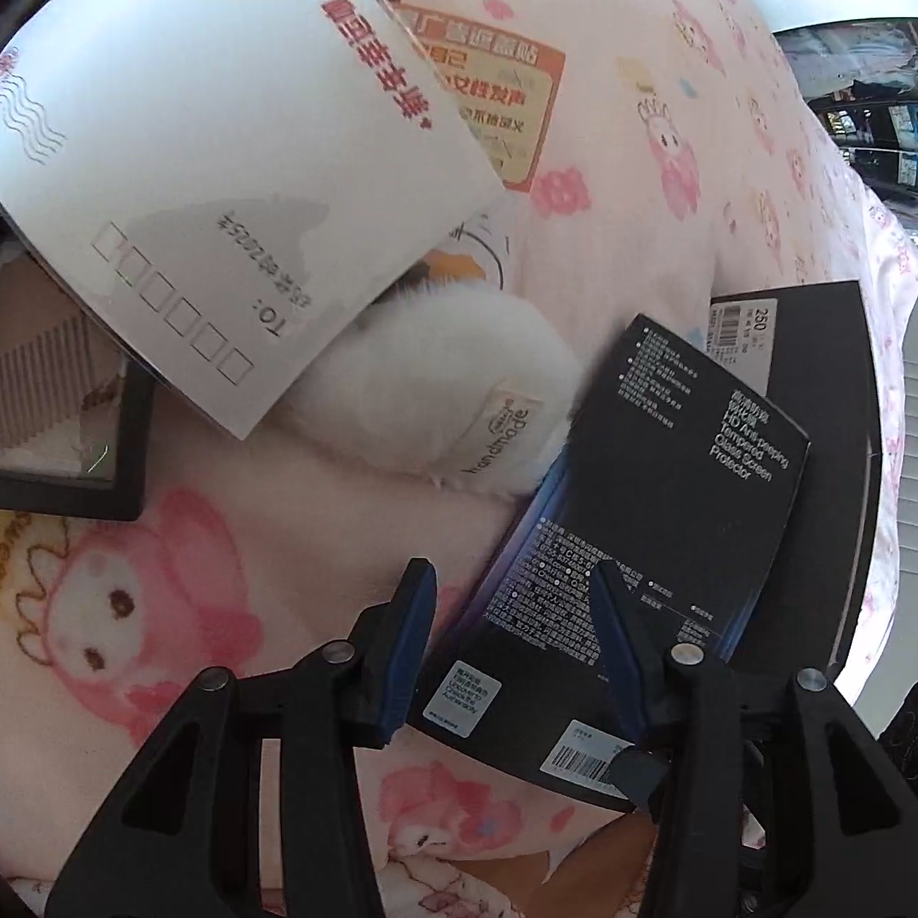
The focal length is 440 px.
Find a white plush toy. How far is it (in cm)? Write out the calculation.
Pixel: (453, 409)
Opposite edges: (404, 473), (463, 282)
Size in pixels = √((463 - 404)² + (473 - 282)²) = 200 px
Real size ≈ 5.3 cm
Distance = focal length · real size / size in pixels = 440 · 5.3 / 200 = 11.7 cm
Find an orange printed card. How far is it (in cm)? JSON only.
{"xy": [510, 92], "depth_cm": 9.3}
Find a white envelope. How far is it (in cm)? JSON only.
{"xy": [227, 212], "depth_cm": 5.9}
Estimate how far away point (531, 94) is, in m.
0.096
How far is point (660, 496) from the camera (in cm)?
14.7
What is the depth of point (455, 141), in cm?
8.0
